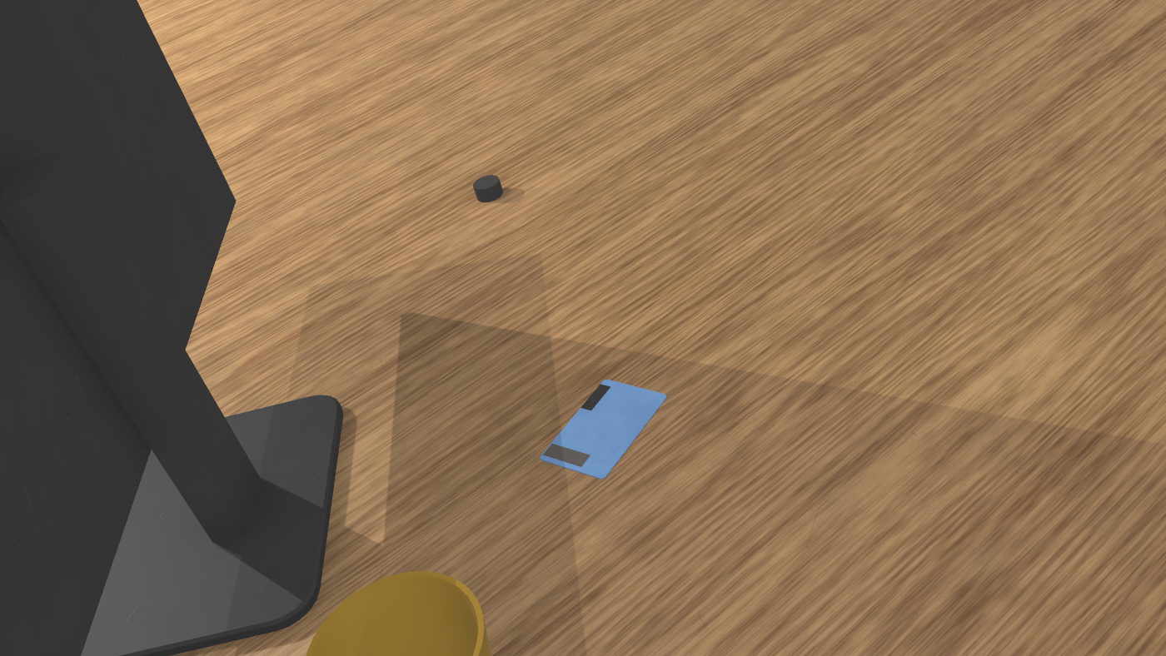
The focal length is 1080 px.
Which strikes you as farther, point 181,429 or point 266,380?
point 266,380

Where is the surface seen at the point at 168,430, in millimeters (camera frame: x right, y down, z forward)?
(-257, 64, 668)

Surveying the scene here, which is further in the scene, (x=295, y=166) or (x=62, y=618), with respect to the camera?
(x=295, y=166)

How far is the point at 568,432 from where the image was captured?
0.746m

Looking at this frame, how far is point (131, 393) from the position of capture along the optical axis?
2.128ft

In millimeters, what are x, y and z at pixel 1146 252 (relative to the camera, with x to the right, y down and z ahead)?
(396, -53, 756)

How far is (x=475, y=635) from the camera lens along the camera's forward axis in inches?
21.65

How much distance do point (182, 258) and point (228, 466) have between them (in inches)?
6.77

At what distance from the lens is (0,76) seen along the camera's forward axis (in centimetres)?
61.0

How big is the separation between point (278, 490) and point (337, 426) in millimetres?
68

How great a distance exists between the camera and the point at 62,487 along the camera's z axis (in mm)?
572

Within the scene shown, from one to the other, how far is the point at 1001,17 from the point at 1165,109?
0.246m

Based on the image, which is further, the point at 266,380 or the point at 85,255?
the point at 266,380

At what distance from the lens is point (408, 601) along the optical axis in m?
0.562

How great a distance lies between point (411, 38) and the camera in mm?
1431

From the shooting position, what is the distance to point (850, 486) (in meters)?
0.651

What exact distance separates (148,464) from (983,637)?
0.596 metres
